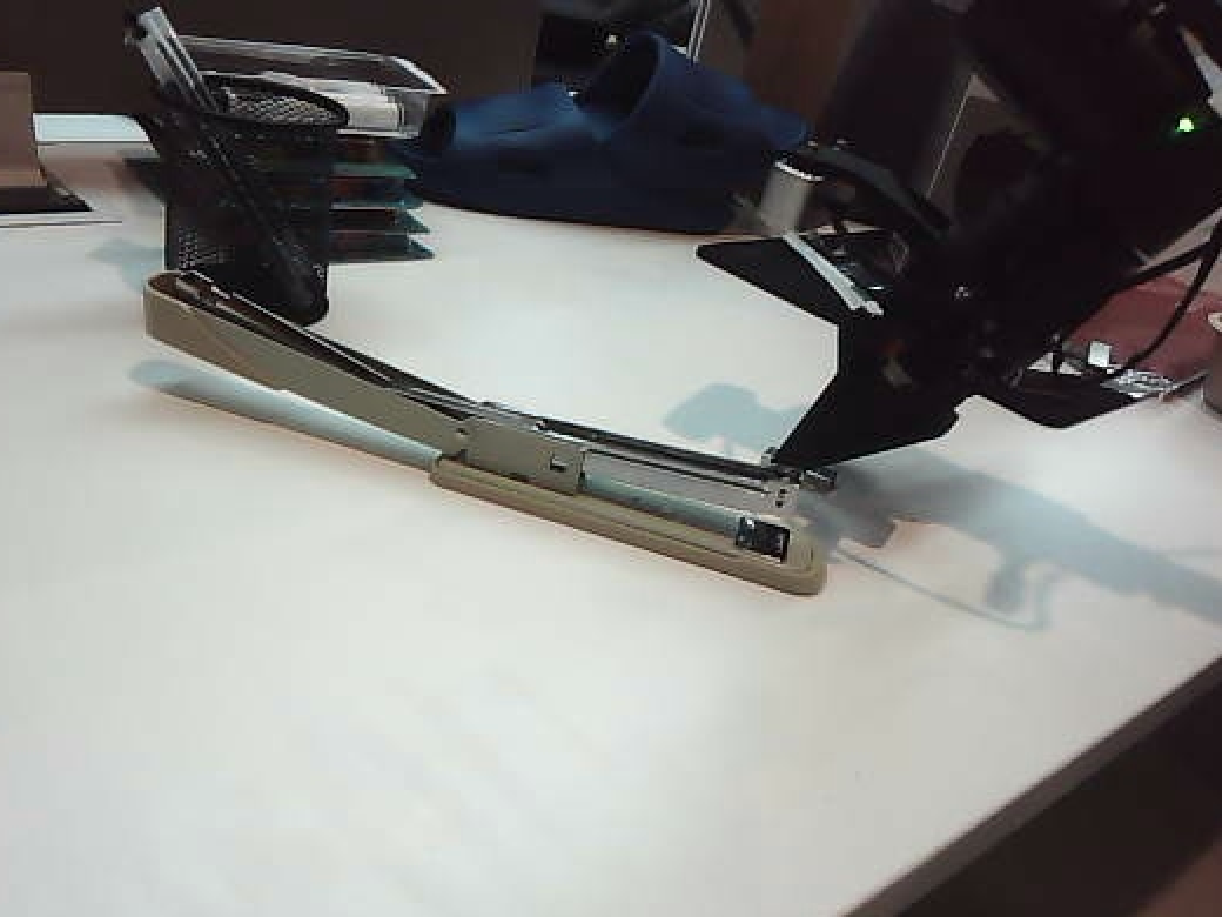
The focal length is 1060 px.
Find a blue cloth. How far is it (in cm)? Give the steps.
Location: (616, 142)
Opposite edges: (598, 225), (614, 52)
Size in the image = sqrt((614 - 598)^2 + (225 - 52)^2) = 174 px
Real size ≈ 12.9 cm
Distance = focal length * real size / size in the image = 1060 * 12.9 / 174 = 78.6 cm
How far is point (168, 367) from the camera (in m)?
0.479
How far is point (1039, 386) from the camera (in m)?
0.631
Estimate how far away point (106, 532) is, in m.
0.370
